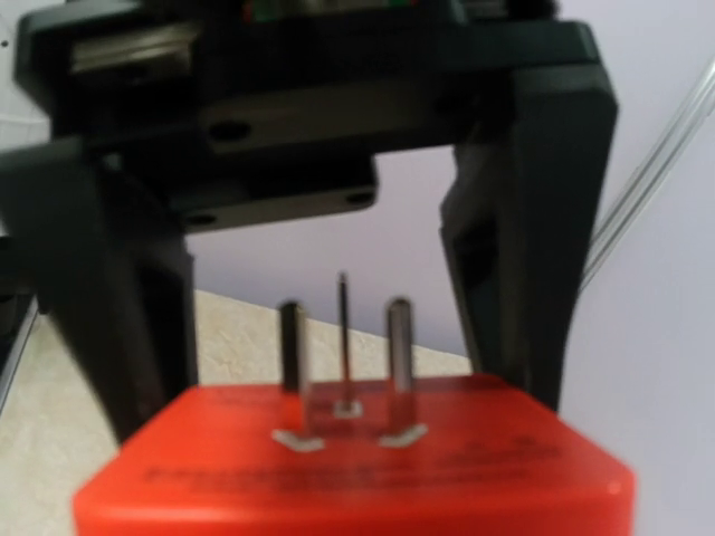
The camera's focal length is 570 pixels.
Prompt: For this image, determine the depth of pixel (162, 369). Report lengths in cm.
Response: around 11.6 centimetres

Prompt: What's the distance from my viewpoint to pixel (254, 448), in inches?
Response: around 2.5 inches

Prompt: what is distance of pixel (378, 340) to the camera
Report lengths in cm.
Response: around 81.9 centimetres

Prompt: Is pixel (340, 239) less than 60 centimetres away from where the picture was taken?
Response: no

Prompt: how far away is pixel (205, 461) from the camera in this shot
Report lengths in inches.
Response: around 2.4 inches

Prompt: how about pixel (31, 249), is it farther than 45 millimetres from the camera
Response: yes

